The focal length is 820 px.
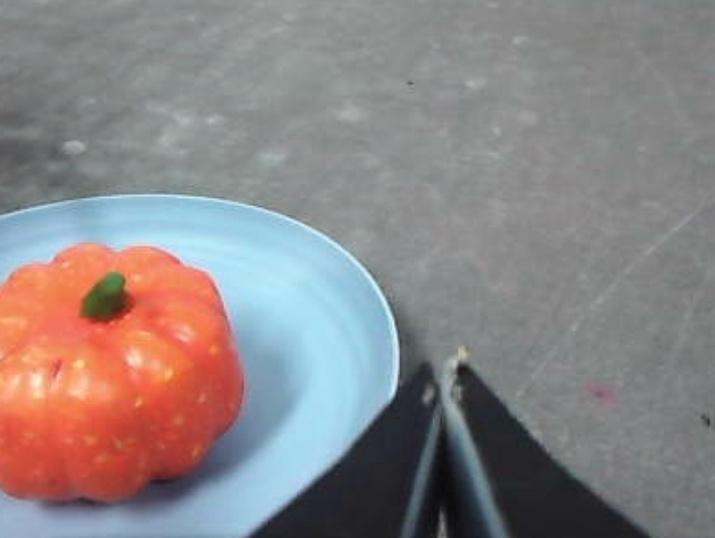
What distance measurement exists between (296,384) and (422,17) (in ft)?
1.239

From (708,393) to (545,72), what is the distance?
11.09 inches

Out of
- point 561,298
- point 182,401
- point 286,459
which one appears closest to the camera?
point 182,401

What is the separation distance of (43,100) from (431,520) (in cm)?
43.3

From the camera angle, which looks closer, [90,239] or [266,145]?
[90,239]

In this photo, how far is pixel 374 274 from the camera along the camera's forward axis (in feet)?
1.148

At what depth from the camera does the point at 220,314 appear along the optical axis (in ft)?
0.841

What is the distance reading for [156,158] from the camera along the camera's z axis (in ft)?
1.406

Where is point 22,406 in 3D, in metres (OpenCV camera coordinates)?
(-0.085, 0.035, 0.226)

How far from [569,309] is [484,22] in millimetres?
321

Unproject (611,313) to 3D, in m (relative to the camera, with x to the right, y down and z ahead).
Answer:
(0.102, 0.018, 0.326)

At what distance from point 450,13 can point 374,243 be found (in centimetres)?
29.6

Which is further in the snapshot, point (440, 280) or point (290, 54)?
point (290, 54)

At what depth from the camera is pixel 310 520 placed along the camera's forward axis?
85 mm

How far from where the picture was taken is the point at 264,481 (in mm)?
265

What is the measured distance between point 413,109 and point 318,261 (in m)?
0.178

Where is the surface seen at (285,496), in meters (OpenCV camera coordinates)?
(-0.022, 0.069, 0.261)

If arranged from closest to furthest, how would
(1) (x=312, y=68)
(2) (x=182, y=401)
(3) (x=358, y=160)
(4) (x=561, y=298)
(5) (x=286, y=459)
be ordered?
(2) (x=182, y=401)
(5) (x=286, y=459)
(4) (x=561, y=298)
(3) (x=358, y=160)
(1) (x=312, y=68)

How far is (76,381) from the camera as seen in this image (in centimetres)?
22.7

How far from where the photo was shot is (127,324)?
24.0 cm

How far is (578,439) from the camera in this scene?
0.276m

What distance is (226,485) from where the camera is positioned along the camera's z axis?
0.265m
